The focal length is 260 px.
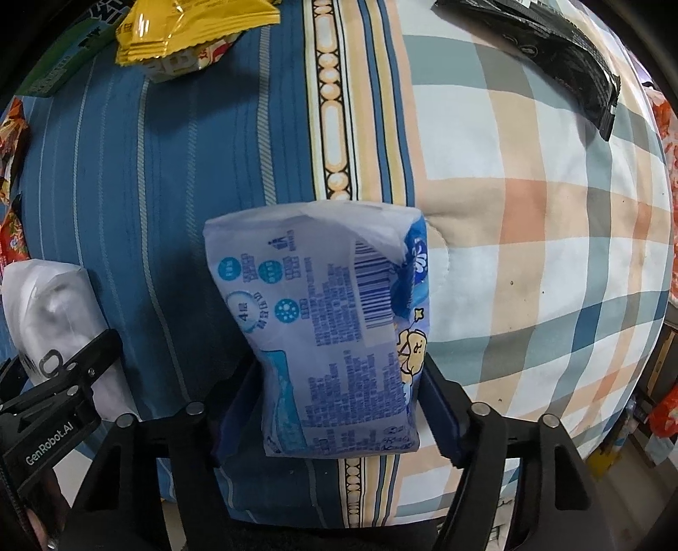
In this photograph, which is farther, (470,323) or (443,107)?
(470,323)

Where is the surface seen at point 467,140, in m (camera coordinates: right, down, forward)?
(0.060, -0.068, 0.099)

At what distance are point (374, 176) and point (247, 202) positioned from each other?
0.057m

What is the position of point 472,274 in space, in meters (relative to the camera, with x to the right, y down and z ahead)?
(0.065, -0.005, 0.116)

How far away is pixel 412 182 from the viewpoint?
0.348 feet

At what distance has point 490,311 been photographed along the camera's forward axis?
123 mm

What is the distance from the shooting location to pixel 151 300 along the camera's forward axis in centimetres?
12.1

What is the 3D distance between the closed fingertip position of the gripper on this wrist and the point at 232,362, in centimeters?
6.0

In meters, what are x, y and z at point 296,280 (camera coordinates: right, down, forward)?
(-0.015, -0.001, 0.091)

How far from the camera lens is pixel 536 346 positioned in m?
0.128

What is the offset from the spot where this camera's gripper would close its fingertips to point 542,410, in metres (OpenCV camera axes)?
(0.154, 0.060, 0.007)

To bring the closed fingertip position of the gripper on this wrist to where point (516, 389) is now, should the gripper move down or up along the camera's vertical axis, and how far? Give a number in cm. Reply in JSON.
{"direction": "down", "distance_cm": 3.4}

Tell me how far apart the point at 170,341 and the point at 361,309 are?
0.116m

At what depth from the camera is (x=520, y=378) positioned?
0.133m

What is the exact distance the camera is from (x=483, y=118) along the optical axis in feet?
0.310

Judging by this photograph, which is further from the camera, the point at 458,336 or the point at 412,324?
the point at 458,336

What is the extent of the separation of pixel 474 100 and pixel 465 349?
13.2cm

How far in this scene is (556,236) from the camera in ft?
0.358

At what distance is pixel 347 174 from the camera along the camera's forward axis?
0.105m

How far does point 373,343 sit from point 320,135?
0.290 ft

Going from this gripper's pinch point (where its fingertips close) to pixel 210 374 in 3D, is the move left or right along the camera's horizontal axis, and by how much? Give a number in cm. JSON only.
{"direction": "left", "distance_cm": 7.6}

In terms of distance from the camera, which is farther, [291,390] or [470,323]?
[470,323]

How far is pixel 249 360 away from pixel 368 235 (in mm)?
74

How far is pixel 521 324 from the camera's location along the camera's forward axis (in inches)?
4.95

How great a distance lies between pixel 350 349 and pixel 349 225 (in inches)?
1.74
